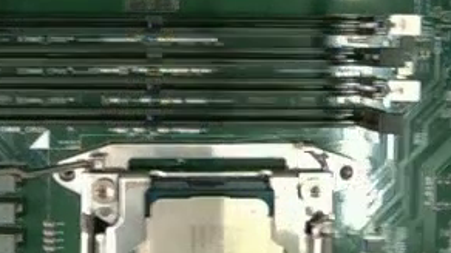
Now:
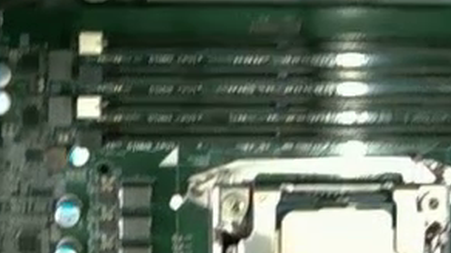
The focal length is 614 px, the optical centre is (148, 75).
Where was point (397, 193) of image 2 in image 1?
[275, 180]
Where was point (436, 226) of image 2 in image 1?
[319, 214]
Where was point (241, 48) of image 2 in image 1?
[112, 27]
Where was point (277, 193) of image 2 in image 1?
[147, 179]
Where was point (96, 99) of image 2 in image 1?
out of view
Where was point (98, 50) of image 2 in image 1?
out of view
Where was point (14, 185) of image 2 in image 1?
out of view
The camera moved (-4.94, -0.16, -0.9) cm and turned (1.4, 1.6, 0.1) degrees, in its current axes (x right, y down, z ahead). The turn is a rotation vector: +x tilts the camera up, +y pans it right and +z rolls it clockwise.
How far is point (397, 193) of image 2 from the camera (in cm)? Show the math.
Match in image 1: (275, 180)
Lens distortion: small
Corrected for the turn = (275, 180) rotated by (-1.4, -1.6, -0.1) degrees = (258, 195)
Disparity in x = 258 − 397 = -139 px
Pixels from centre = 258 − 148 = 110 px
Depth = (focal length × move right − pixels from centre × move ahead) ÷ disparity = (614 × (-4.94) − 110 × (-0.9)) ÷ (-139) = (-3033.16 − (-99)) ÷ (-139) = -2934.16 ÷ (-139) = 21.1 cm
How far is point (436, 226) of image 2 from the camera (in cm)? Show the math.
Match in image 1: (319, 214)
Lens distortion: small
Corrected for the turn = (319, 214) rotated by (-1.4, -1.6, -0.1) degrees = (302, 228)
Disparity in x = 302 − 436 = -134 px
Pixels from centre = 302 − 148 = 154 px
Depth = (focal length × move right − pixels from centre × move ahead) ÷ disparity = (614 × (-4.94) − 154 × (-0.9)) ÷ (-134) = (-3033.16 − (-138.6)) ÷ (-134) = -2894.56 ÷ (-134) = 21.6 cm
